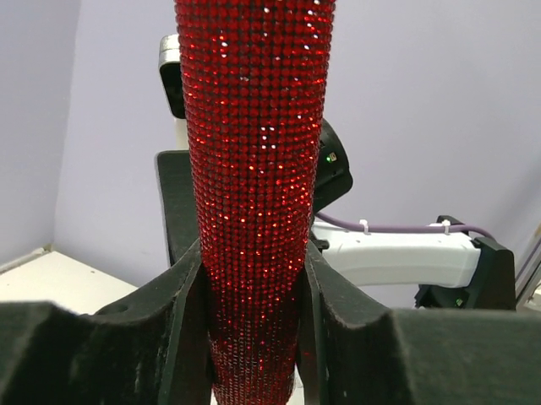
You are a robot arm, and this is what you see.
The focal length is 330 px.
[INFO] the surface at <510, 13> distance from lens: 549mm
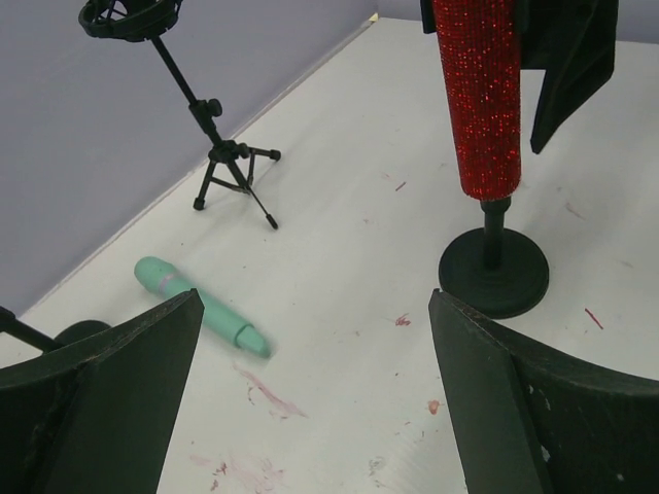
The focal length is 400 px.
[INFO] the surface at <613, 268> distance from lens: 400mm
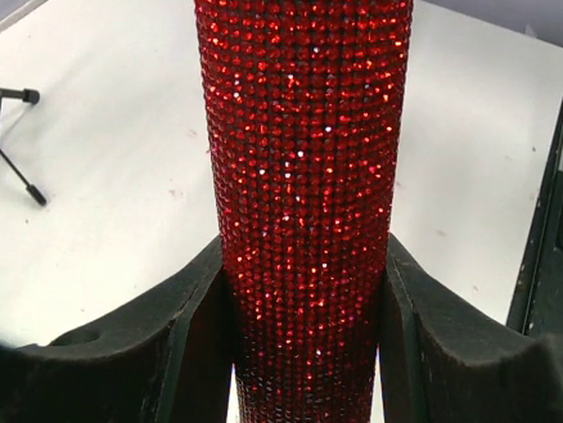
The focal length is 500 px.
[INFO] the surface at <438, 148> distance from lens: 580mm
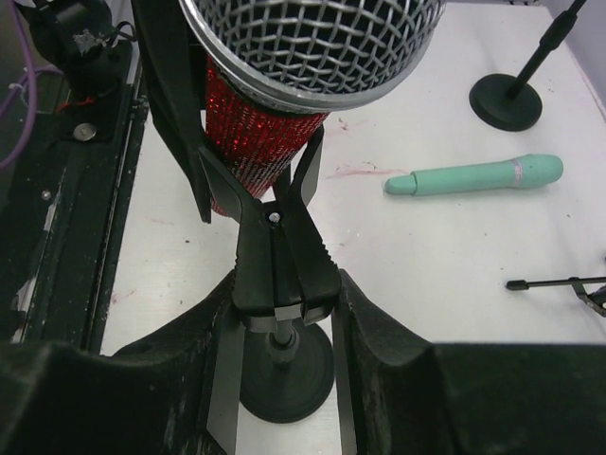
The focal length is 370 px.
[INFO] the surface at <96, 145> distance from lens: 500mm
